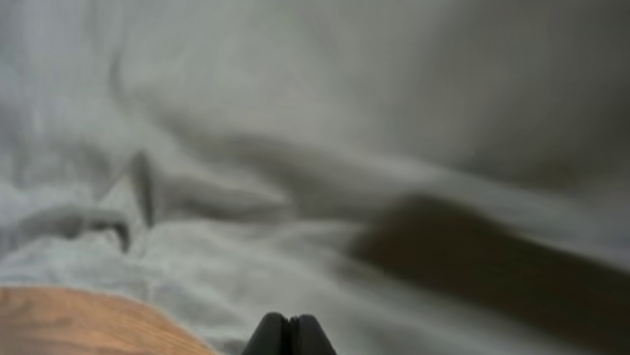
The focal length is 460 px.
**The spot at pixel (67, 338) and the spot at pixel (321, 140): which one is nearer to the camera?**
The spot at pixel (321, 140)

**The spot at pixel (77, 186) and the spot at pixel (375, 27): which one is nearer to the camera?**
The spot at pixel (375, 27)

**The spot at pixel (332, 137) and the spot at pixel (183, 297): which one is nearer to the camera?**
The spot at pixel (332, 137)

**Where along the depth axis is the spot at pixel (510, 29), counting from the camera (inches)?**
4.0 inches

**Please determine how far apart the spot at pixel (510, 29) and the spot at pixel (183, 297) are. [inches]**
6.5 inches

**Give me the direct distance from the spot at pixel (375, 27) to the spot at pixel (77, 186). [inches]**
6.4 inches

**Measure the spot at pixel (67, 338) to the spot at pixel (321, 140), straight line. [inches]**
9.8 inches

